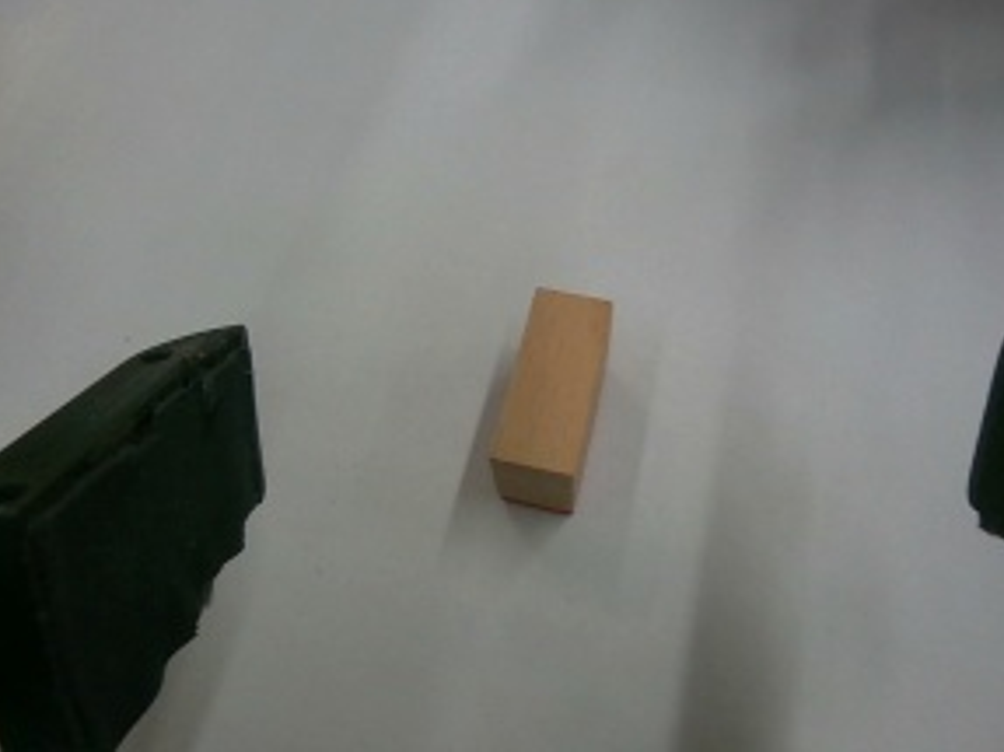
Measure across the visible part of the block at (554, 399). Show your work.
Physical size ≈ 1.7 cm
Opposite edges: (506, 388), (597, 410)
Size in pixels = √((597 − 506)² + (410 − 388)²) = 94 px
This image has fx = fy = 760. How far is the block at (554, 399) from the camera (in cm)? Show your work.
Distance from the camera = focal length × physical size ÷ size in pixels = 760 × 1.7 ÷ 94 = 13.7 cm
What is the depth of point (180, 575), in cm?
7.4
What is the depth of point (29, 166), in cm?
19.6
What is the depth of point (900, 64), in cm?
20.5
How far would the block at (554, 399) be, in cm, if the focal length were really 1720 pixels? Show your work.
Distance from the camera = focal length × physical size ÷ size in pixels = 1720 × 1.7 ÷ 94 = 31.1 cm
